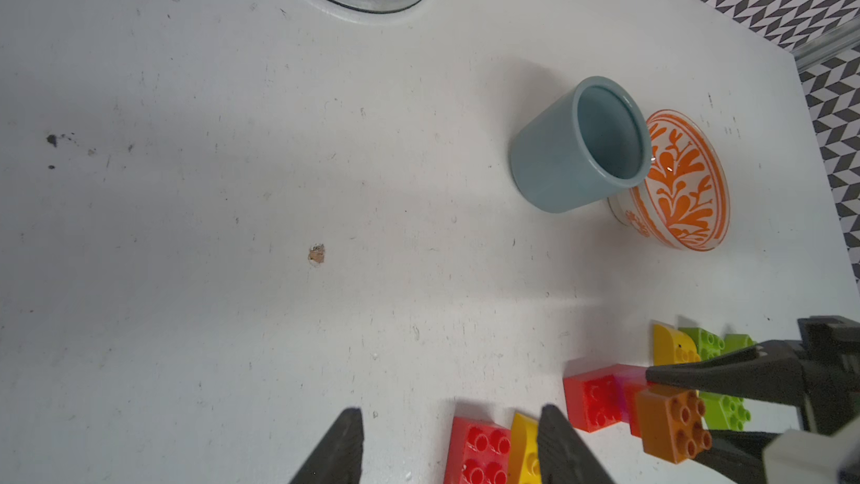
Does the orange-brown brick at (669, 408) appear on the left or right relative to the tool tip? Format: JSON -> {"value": "right"}
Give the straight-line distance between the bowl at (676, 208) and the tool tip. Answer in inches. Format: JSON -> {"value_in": 13.3}
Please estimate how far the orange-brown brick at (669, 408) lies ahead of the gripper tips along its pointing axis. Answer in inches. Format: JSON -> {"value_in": 2.9}
